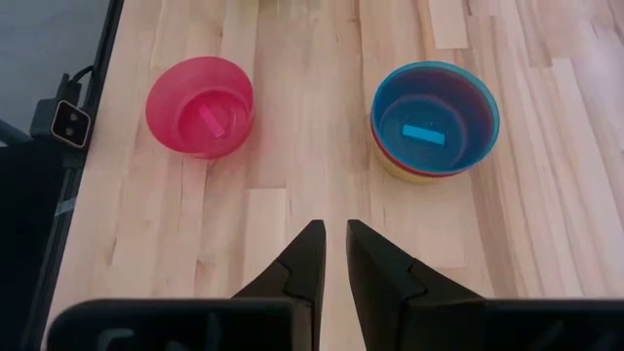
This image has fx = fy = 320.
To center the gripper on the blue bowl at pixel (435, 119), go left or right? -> right
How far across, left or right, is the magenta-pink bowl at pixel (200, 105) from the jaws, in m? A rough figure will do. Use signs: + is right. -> -0.14
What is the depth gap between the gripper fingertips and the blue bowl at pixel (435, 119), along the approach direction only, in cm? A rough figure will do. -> 25
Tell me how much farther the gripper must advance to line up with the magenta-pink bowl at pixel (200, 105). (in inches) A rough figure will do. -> 12
